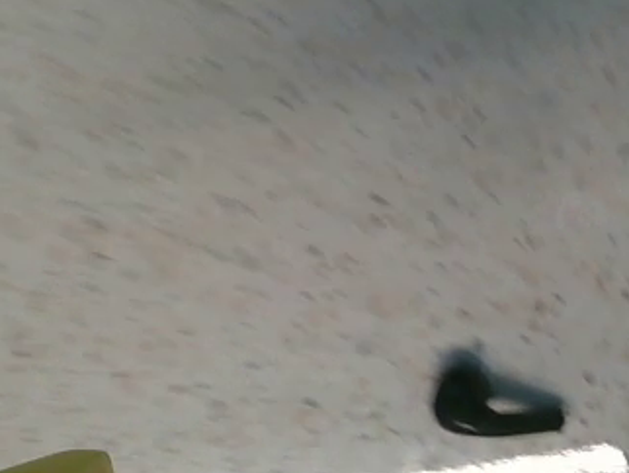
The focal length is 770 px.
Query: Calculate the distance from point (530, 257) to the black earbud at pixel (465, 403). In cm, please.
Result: 3.9
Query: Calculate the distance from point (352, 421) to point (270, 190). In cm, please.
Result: 6.4
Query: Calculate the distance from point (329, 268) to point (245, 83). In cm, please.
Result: 5.2
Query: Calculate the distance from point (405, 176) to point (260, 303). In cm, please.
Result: 5.1
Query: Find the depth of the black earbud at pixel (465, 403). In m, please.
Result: 0.186
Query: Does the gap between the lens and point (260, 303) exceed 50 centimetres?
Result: no
